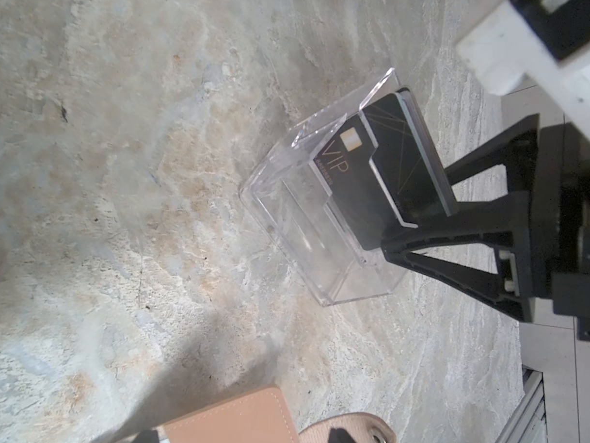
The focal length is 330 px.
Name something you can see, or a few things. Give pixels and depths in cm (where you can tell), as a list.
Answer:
- clear stand (297,221)
- black VIP card (363,170): 19.1 cm

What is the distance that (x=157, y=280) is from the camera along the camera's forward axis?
0.15m

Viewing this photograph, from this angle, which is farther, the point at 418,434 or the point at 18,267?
the point at 418,434

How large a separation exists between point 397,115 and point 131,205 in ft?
0.44

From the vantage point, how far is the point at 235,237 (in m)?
0.18

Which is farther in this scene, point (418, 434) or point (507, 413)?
point (507, 413)

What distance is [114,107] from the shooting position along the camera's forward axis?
0.470 ft

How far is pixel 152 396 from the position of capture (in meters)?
0.15

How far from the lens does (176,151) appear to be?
16.3 cm

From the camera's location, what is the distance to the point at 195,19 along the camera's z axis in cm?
17.5

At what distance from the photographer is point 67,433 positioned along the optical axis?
119 millimetres

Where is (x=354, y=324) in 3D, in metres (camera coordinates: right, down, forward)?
(0.044, 0.076, 0.257)

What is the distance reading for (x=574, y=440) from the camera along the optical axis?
58.2 cm

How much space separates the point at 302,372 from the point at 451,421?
0.25m

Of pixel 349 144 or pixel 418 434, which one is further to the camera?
pixel 418 434

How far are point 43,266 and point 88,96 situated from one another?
0.234ft

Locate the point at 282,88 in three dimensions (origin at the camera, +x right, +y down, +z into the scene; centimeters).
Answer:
(-1.0, -7.8, 21.6)

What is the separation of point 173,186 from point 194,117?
0.04 m
